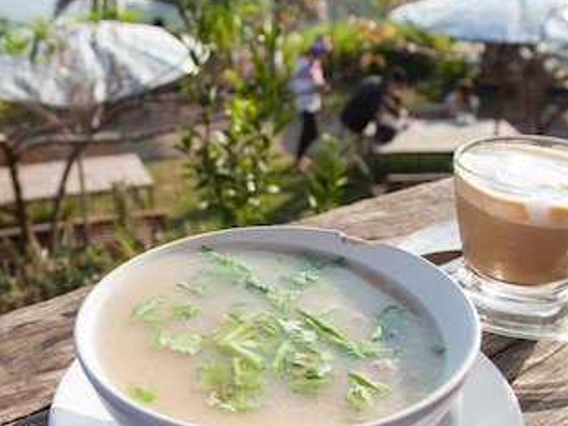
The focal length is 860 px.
distance camera the glass coffee cup
Use cm.
44.7 cm
